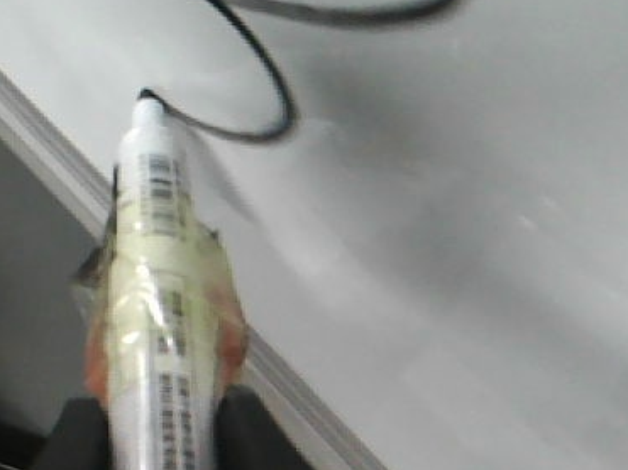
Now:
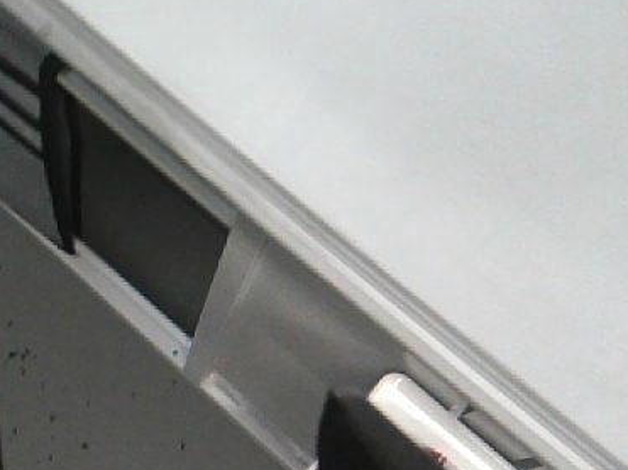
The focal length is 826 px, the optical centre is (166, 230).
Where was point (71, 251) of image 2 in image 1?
hidden
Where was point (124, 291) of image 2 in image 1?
hidden
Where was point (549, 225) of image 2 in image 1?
out of view
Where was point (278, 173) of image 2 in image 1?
out of view
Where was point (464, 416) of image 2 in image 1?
out of view
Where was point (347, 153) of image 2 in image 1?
out of view
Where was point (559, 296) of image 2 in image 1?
out of view
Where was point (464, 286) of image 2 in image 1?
out of view
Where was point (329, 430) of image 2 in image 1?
on the gripper
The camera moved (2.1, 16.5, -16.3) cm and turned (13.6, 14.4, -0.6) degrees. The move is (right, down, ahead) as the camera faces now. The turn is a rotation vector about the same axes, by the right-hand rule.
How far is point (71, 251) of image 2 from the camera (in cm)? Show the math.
In image 1: hidden, so can't triangulate
Depth by eye ~ 71.1 cm
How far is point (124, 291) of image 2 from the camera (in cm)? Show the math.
In image 1: hidden, so can't triangulate
Depth by eye ~ 70.7 cm
